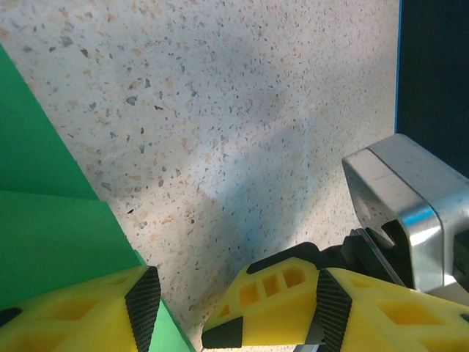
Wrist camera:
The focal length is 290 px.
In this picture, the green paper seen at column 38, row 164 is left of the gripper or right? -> left
